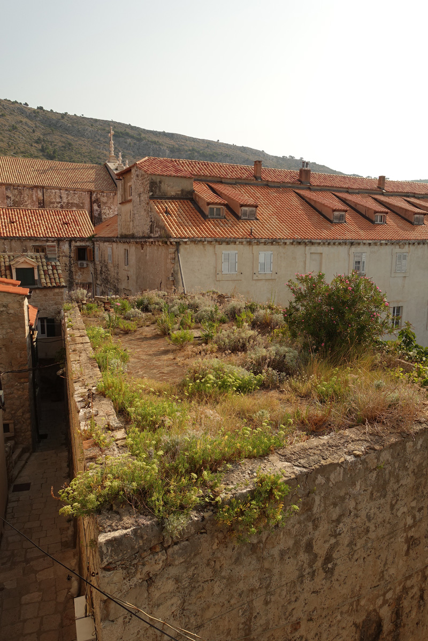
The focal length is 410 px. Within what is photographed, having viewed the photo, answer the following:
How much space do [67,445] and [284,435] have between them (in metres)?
12.4

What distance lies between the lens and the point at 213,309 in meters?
11.1

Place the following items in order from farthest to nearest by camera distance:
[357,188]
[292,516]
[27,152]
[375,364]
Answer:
[27,152], [357,188], [375,364], [292,516]

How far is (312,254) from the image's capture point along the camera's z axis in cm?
2333

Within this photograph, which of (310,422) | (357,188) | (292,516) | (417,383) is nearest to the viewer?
(292,516)

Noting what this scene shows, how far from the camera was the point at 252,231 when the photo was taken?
21.7 meters

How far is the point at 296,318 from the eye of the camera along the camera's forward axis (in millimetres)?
7957

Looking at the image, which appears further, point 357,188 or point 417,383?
point 357,188

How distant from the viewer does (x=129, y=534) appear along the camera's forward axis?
2.96 meters

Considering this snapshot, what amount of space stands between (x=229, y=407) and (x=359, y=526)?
194 cm

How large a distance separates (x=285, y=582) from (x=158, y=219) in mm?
18807

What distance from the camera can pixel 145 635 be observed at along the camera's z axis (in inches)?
124

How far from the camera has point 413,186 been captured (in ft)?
111

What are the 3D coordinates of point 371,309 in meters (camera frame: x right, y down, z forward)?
(2.84, -0.20, 7.44)

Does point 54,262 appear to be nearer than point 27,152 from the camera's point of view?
Yes

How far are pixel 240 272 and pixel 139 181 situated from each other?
312 inches

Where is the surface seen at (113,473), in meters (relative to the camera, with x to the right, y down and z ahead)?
(-0.81, 1.24, 3.32)

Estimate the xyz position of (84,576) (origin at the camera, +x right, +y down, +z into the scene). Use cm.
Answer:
(-191, 378, 608)

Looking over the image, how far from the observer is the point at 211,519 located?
3.31m

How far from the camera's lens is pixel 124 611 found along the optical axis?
302 centimetres

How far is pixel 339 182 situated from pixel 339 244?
8.98 meters

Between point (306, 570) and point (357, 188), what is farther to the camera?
point (357, 188)

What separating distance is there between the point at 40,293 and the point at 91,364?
14.4 meters
